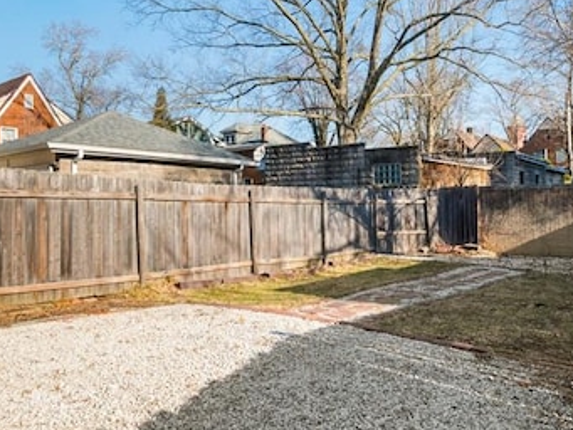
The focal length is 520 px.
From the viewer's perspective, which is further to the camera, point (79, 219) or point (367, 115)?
point (367, 115)

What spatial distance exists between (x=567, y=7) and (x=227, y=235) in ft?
27.9

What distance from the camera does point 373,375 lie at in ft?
13.4

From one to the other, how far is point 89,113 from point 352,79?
24571mm

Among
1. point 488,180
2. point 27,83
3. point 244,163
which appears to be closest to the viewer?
point 244,163

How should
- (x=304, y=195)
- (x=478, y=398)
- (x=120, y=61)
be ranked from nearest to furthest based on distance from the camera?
(x=478, y=398), (x=304, y=195), (x=120, y=61)

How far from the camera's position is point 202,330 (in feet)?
19.2

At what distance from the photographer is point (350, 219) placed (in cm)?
1335

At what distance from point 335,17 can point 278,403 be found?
56.6 ft

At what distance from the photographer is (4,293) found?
7046 mm

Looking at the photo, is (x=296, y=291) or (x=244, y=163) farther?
(x=244, y=163)

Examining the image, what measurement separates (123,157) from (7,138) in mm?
19522

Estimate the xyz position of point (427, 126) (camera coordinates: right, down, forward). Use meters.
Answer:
(7.41, -4.61, 26.68)

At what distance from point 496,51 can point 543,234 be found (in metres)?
6.49

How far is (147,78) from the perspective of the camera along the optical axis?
17.4 metres

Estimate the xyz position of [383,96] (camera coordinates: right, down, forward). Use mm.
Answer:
(3862, -4654, 20186)

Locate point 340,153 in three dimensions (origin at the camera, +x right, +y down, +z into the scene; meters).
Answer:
(1.91, -2.14, 18.05)

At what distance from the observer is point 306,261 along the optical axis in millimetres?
11856

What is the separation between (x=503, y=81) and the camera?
1637cm

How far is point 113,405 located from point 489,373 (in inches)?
112

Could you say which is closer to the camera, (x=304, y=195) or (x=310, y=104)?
(x=304, y=195)

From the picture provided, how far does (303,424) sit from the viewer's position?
10.5 ft

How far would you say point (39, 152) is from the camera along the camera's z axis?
44.9ft
